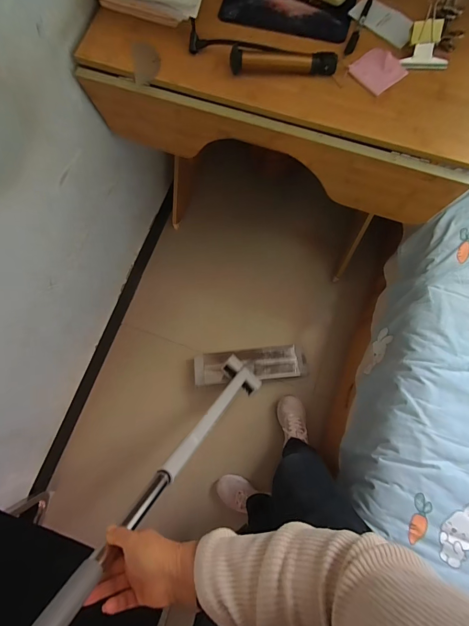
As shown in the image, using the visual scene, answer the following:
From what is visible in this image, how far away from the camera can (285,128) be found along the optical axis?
616 millimetres

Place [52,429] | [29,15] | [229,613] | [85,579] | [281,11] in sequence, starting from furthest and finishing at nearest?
1. [52,429]
2. [281,11]
3. [29,15]
4. [85,579]
5. [229,613]

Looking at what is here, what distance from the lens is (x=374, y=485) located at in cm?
72.2

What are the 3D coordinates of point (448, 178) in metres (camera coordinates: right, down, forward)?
(0.382, -0.241, 0.567)

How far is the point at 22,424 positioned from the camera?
0.915 meters

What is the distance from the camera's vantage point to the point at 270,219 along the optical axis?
138.3cm

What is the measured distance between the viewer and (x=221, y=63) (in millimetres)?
611

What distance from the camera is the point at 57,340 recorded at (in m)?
0.935

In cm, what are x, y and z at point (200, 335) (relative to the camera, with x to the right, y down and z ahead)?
(-15.4, 10.2, 142.5)

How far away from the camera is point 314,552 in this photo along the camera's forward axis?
0.300m

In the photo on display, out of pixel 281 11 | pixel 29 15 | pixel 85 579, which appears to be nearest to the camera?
pixel 85 579

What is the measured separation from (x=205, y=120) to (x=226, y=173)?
67.9 centimetres

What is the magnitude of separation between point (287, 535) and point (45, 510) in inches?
45.38

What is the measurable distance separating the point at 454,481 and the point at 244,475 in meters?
0.673

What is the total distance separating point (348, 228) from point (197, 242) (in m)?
0.634

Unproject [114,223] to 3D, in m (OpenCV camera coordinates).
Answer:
(-0.381, -0.285, 1.008)

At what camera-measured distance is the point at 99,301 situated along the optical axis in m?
1.072

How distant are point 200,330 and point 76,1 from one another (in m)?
1.071

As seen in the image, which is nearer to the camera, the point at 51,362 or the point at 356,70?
the point at 356,70

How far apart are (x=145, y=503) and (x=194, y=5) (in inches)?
32.62

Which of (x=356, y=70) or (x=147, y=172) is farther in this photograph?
(x=147, y=172)

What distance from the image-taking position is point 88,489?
117.0cm
